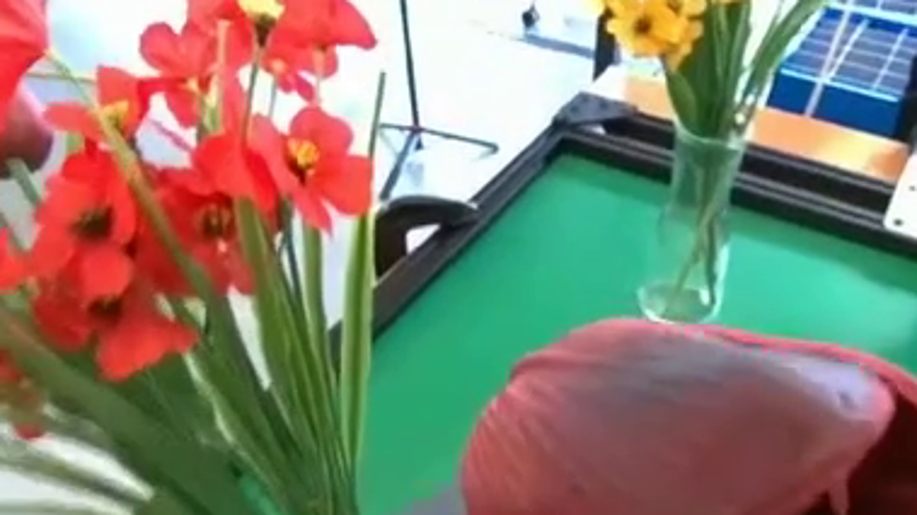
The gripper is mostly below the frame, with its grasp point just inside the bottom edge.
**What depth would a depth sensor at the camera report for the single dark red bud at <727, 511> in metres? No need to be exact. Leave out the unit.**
0.06

